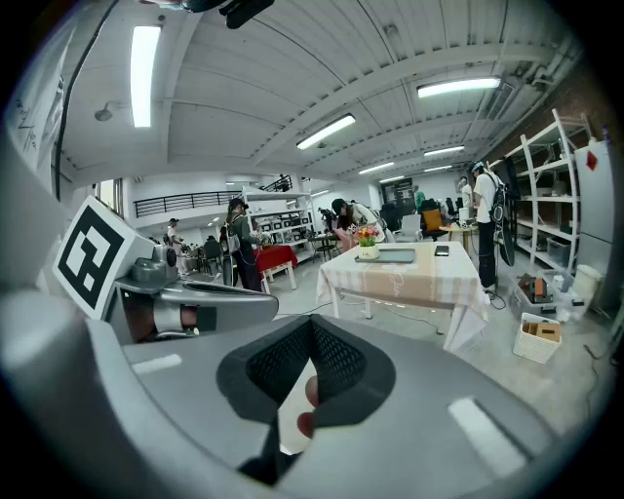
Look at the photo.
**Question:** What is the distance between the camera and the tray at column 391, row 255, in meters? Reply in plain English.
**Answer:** 0.83 m or so.

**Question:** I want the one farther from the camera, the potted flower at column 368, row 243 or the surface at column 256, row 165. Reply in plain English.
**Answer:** It's the surface at column 256, row 165.

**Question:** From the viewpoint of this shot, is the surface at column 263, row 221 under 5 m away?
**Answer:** Yes

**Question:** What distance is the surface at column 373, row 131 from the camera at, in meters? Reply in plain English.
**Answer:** I'd estimate 2.73 m.

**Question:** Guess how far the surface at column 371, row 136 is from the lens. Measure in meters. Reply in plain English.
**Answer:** The camera is 3.00 m from the surface at column 371, row 136.

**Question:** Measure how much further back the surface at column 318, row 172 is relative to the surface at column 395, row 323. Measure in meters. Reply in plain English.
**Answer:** Around 3.72 m deeper.

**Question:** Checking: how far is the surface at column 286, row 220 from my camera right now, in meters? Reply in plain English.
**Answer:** Estimated at 3.65 m.

